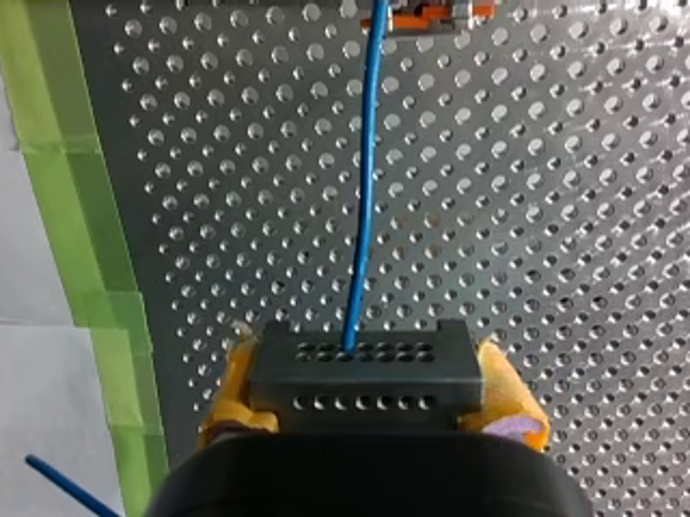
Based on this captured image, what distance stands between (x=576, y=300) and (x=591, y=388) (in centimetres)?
6.8

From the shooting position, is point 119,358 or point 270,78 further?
point 119,358

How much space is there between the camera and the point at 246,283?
422mm

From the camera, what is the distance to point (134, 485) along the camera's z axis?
0.49 m

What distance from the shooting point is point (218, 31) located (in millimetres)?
362

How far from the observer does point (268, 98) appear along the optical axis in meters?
0.37

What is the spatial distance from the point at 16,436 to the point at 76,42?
0.30 metres

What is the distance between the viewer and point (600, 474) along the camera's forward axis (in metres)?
0.45

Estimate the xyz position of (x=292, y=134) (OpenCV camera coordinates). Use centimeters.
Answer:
(-3.1, -7.2, 38.2)

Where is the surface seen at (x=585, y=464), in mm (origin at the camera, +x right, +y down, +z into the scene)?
(168, 144, 449)

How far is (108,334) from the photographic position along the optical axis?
0.45 metres

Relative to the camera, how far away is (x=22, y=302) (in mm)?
442

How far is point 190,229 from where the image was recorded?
40.9 centimetres

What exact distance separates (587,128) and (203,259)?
243mm

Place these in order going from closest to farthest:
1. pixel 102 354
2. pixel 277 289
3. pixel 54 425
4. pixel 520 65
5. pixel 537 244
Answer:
pixel 520 65 < pixel 537 244 < pixel 277 289 < pixel 102 354 < pixel 54 425

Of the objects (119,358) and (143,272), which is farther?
(119,358)

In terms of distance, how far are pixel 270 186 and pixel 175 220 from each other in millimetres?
66

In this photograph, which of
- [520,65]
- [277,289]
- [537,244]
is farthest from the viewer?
[277,289]

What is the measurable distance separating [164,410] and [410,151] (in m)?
0.25

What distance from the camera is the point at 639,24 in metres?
0.34

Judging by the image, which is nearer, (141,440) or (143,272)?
(143,272)

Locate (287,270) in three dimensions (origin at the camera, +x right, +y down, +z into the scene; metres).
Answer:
(-0.037, 0.008, 0.416)

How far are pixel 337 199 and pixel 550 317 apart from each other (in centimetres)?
15.5
